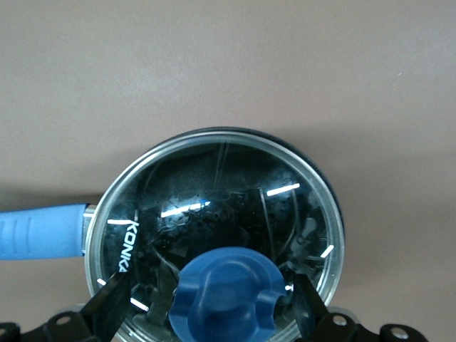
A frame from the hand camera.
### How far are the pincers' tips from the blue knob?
2.6cm

